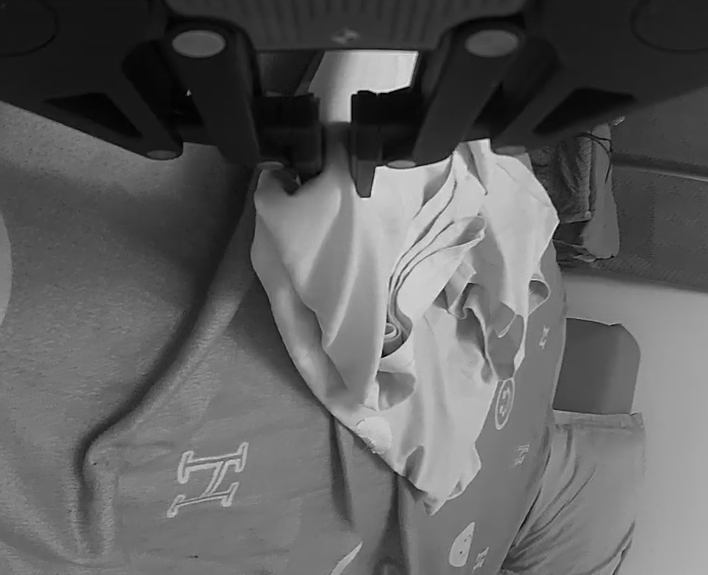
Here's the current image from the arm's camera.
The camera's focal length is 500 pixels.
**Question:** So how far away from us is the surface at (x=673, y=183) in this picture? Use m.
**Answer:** approx. 1.261 m

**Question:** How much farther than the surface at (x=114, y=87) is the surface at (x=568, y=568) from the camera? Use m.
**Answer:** approx. 0.773 m

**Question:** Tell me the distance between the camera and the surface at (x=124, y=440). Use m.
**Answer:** approx. 0.165 m

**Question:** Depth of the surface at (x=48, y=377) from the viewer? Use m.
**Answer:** approx. 0.142 m

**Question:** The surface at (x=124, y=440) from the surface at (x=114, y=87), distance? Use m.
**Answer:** approx. 0.142 m

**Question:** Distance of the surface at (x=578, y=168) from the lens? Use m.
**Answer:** approx. 1.020 m

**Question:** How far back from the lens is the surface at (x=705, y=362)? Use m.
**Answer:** approx. 1.059 m

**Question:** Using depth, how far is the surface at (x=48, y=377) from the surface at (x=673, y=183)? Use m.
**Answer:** approx. 1.579 m

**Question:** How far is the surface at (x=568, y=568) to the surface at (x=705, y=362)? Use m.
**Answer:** approx. 0.645 m

